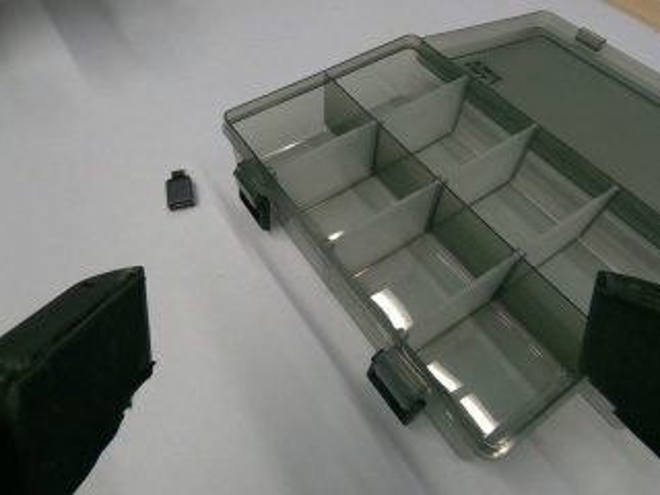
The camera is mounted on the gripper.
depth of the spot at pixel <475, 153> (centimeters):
27.0
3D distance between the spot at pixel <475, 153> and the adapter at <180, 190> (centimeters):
17.4
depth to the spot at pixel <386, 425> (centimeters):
18.8
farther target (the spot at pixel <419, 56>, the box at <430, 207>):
spot at pixel <419, 56>
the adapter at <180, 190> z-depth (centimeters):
25.0
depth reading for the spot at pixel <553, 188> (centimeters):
24.2
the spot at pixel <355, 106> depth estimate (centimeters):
23.9
